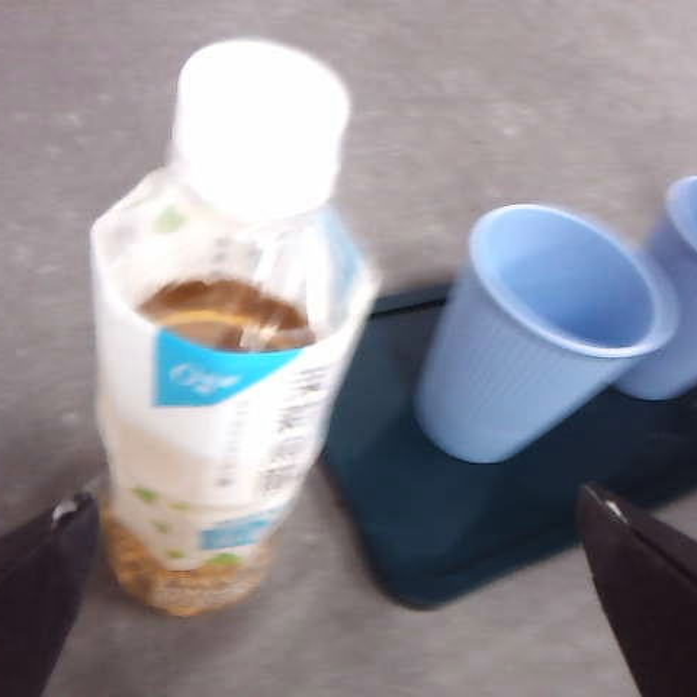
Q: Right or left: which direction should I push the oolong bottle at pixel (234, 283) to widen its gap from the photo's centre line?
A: left
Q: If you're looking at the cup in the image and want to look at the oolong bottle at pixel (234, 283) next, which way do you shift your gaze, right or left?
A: left
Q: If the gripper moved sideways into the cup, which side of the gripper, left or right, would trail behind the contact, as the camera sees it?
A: left
